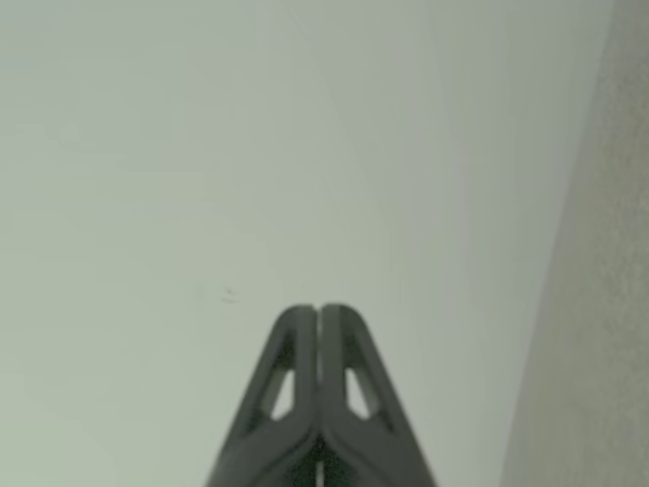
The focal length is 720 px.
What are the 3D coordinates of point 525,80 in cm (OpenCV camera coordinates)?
(16.5, -13.4, 59.5)

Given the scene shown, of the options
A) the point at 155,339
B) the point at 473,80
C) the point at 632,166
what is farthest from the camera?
the point at 155,339

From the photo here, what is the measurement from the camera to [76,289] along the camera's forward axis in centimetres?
71.8

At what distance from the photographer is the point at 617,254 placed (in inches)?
12.88

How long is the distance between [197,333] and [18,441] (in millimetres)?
292

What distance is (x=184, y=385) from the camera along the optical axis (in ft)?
2.569

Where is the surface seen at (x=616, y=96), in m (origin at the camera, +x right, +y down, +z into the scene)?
(0.137, -0.069, 0.339)

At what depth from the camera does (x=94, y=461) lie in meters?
0.851

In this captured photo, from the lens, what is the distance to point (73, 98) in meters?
0.614

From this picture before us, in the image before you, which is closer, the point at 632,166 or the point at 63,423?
the point at 632,166

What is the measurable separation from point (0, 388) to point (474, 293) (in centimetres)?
53.7

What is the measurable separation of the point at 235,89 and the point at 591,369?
1.247 ft

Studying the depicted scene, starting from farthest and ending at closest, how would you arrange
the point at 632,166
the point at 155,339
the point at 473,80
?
the point at 155,339, the point at 473,80, the point at 632,166

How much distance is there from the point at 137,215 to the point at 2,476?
44.1cm

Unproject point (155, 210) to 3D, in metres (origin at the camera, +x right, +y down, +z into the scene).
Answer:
(-0.160, -0.031, 0.668)

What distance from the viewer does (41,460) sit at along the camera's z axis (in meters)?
0.852

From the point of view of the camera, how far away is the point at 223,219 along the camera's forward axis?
67.1 centimetres

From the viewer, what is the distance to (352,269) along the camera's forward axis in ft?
2.282

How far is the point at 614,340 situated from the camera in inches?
12.84

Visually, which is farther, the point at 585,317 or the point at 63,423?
the point at 63,423

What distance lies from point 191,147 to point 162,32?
0.331 ft

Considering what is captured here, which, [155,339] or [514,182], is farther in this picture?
[155,339]

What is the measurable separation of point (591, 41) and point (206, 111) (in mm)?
319
